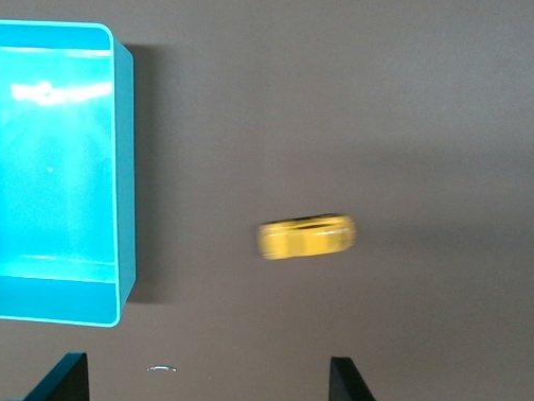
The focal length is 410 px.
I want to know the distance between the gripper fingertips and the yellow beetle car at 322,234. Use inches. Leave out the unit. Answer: 14.7
